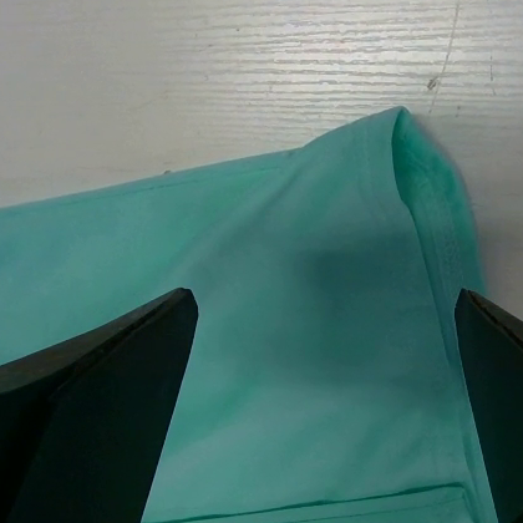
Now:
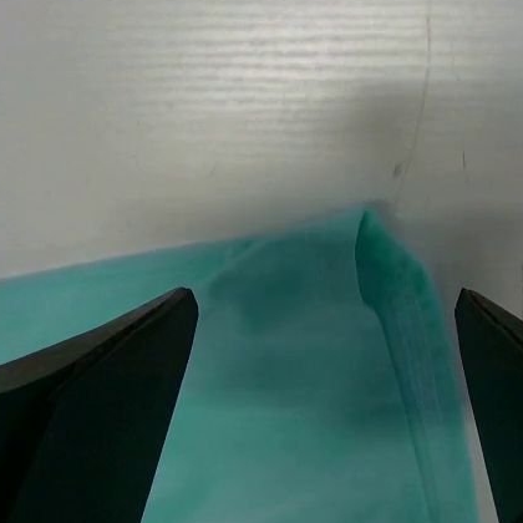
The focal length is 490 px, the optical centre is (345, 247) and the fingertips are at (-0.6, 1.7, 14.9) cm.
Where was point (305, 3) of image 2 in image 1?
out of view
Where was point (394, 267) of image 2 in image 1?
[428, 172]
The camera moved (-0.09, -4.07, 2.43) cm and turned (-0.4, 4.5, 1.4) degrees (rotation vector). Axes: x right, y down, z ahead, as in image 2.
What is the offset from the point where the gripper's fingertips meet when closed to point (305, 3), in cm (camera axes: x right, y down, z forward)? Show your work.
Match in image 1: out of view, so can't triangulate
Estimated depth ≈ 16.0 cm
Right of the camera = (x − centre x) × depth / focal length = (305 − 345) × 16.0 / 490 = -1.3 cm
Down from the camera = (y − centre y) × depth / focal length = (3 − 247) × 16.0 / 490 = -8.0 cm
From the fingertips = (right, down, depth) − fingertips = (-1.3, -8.0, 16.0) − (-0.6, 1.7, 14.9) = (-0.7, -9.7, 1.1) cm
Between the fingers? no
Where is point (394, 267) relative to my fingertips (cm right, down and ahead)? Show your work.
Match in image 1: (428, 172)
Lens distortion: small
Corrected for the turn = (428, 172) rotated by (0.4, -4.5, -1.4) degrees = (387, 168)
Disparity in y = 168 − 267 = -99 px
Pixels from centre = 168 − 247 = -79 px
Depth = (focal length × move down − pixels from centre × move ahead) / disparity = (490 × (-4.07) − (-79) × 2.43) / (-99) = (-1994.3 − (-191.97)) / (-99) = -1802.33 / (-99) = 18.2 cm
Right of the camera = (x − centre x) × depth / focal length = (394 − 345) × 18.2 / 490 = 1.8 cm
Down from the camera = (y − centre y) × depth / focal length = (267 − 247) × 18.2 / 490 = 0.7 cm
From the fingertips = (right, down, depth) − fingertips = (1.8, 0.7, 18.2) − (-0.6, 1.7, 14.9) = (2.4, -1.0, 3.3) cm
Between the fingers? no
